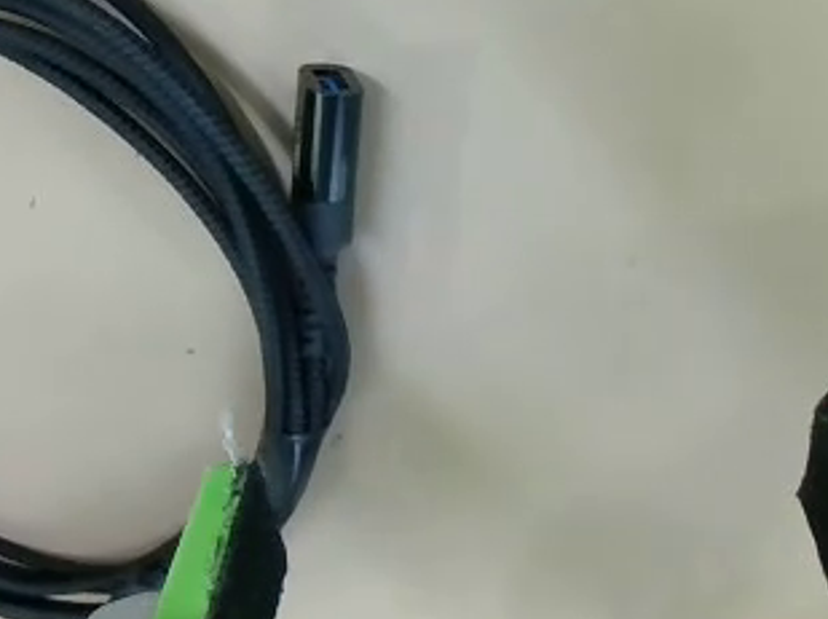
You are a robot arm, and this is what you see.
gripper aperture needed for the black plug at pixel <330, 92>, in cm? 1.1
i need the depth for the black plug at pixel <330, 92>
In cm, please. 16.5
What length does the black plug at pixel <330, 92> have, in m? 0.035
